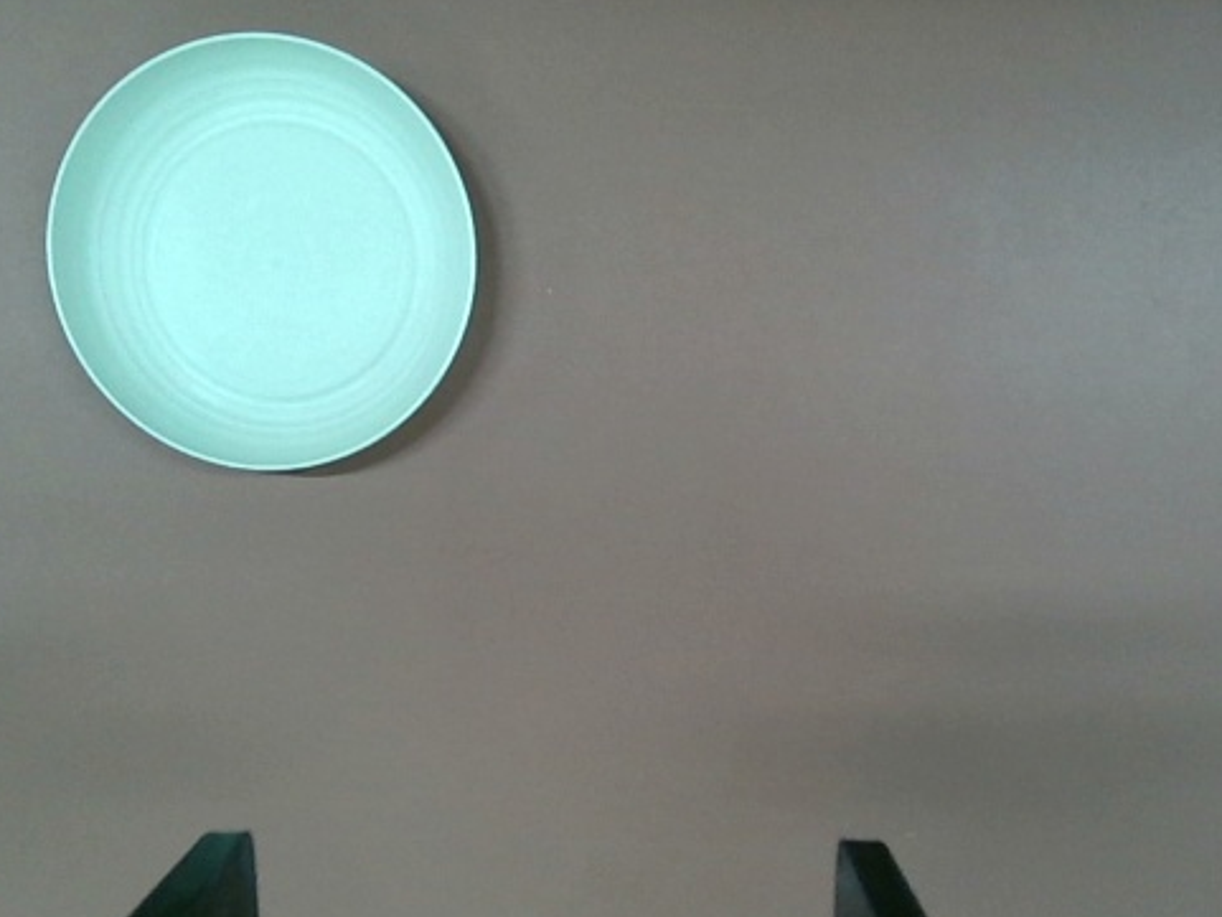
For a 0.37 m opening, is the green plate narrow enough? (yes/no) Yes
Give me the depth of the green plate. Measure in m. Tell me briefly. About 0.539 m from the camera.
